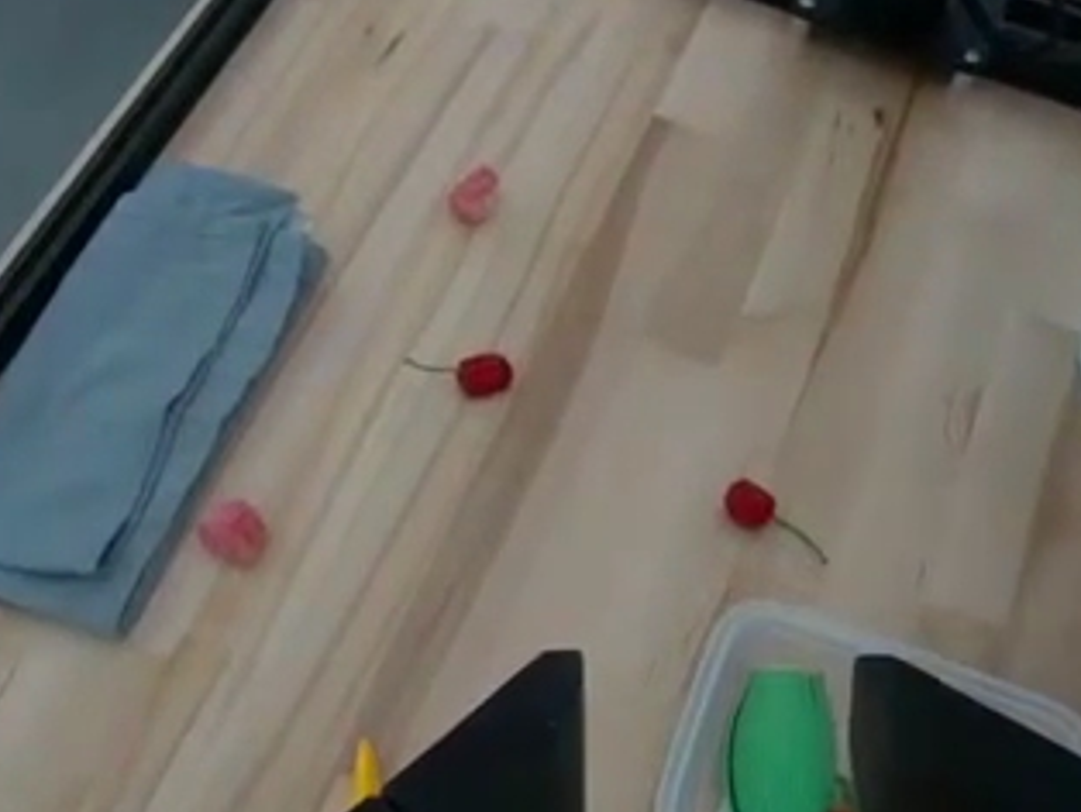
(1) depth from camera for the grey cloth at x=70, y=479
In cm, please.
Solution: About 53.3 centimetres from the camera.
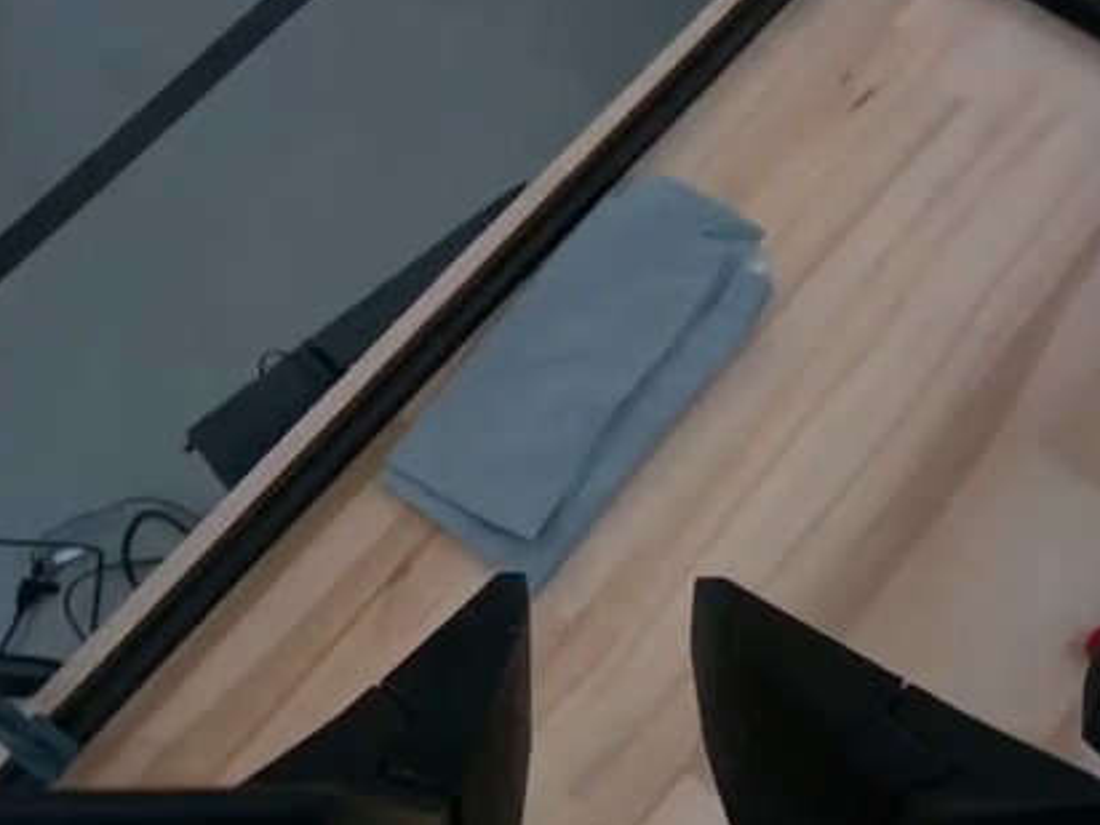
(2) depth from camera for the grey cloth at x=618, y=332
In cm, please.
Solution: About 50.6 centimetres from the camera.
